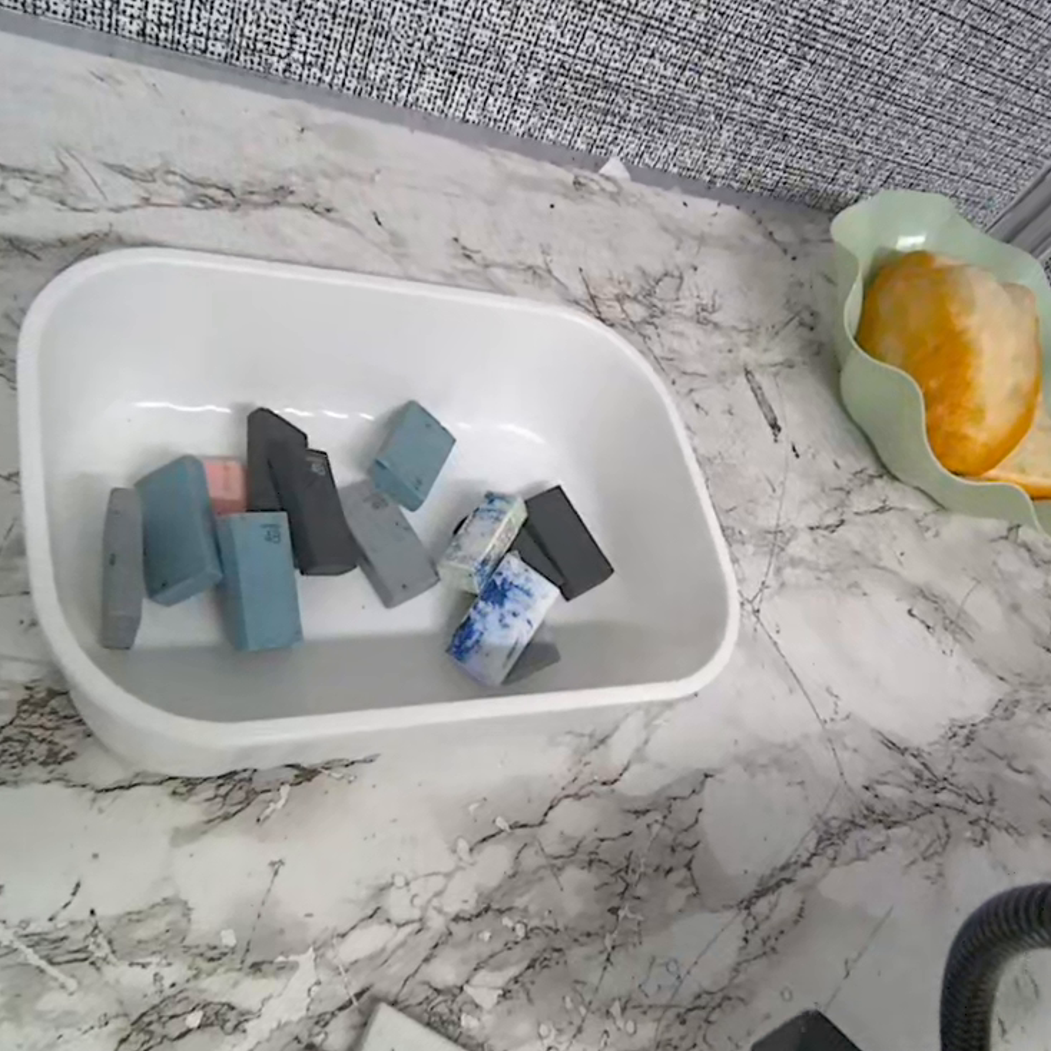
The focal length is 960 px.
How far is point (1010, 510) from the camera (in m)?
0.50
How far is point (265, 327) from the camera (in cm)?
34.5
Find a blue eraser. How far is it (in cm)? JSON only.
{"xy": [257, 534], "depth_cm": 32.4}
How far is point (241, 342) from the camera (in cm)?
34.6
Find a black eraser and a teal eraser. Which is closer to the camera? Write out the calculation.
Black eraser: pixel (562, 551), depth ≈ 40.1 cm
Teal eraser: pixel (171, 493), depth ≈ 32.6 cm
Compare the depths: 32.6 < 40.1
Closer to the camera: teal eraser
